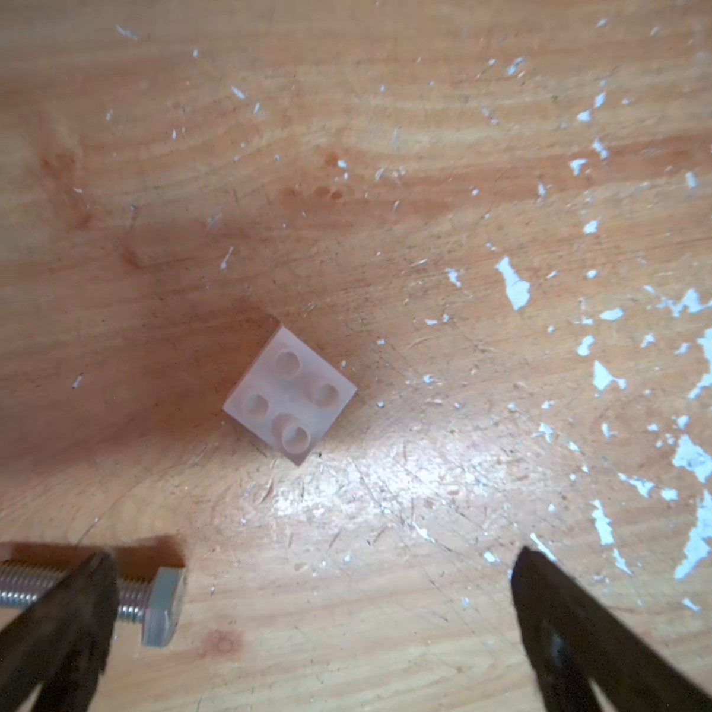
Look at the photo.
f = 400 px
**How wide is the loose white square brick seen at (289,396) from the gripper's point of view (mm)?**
~32mm.

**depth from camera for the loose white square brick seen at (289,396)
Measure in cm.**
~13.0cm.

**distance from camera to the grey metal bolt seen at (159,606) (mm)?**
~133mm.

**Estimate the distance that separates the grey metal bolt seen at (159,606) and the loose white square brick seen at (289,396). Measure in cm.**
~7.9cm.

